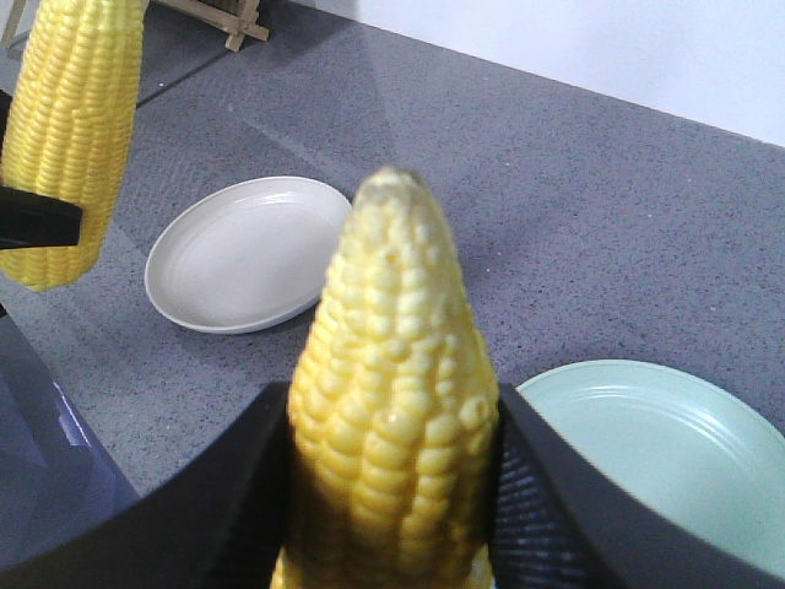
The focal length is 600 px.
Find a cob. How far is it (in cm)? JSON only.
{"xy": [393, 406], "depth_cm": 8.9}
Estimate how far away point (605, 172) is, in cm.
57.8
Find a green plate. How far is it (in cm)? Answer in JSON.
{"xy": [662, 455], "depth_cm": 37.8}
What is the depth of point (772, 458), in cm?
35.7
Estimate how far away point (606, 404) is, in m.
0.404
